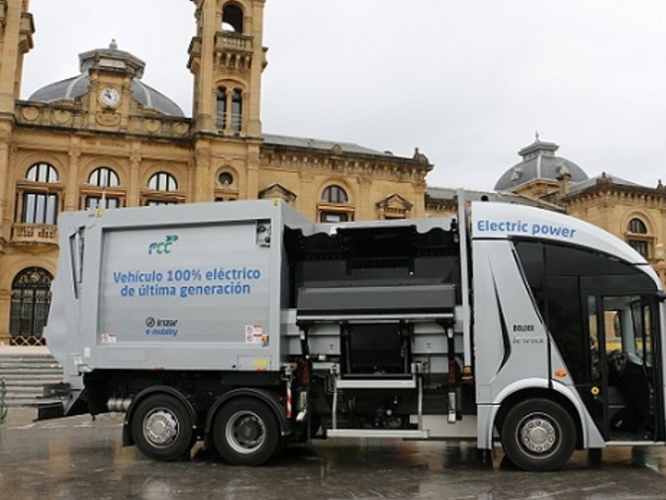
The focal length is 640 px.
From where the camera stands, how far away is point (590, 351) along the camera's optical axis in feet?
28.6

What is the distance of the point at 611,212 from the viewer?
1956 inches

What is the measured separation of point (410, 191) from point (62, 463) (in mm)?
35099

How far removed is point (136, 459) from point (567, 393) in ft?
21.6

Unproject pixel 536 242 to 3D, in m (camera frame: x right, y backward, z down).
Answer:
(2.88, -9.02, -0.11)

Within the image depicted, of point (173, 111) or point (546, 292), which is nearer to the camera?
point (546, 292)

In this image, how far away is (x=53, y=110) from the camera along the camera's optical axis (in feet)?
117

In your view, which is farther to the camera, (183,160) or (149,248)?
(183,160)

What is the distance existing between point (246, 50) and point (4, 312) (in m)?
19.8

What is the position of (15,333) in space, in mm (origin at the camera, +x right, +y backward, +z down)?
(-16219, -33424, 4248)

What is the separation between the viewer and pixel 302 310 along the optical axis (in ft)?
31.1

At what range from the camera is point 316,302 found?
31.1 ft

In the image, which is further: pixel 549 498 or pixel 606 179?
pixel 606 179

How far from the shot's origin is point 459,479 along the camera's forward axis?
27.9ft

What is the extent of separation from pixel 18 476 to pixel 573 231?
27.6 feet

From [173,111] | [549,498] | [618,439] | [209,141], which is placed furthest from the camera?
[173,111]

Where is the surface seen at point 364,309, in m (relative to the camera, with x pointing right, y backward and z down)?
(0.46, -9.28, 0.86)

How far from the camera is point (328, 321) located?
9358mm

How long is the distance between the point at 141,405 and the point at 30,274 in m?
27.4

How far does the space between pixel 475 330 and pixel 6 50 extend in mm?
34347

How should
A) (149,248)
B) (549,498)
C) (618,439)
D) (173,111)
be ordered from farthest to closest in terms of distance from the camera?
(173,111) → (149,248) → (618,439) → (549,498)

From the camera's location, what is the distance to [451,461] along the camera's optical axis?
9893 mm

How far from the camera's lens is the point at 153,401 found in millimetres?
9996
